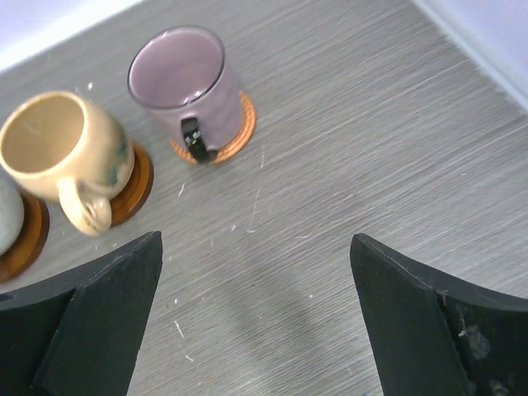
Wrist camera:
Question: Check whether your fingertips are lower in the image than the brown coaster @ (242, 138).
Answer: yes

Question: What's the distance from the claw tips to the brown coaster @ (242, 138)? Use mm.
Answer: 209

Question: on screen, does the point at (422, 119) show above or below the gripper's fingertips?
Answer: above

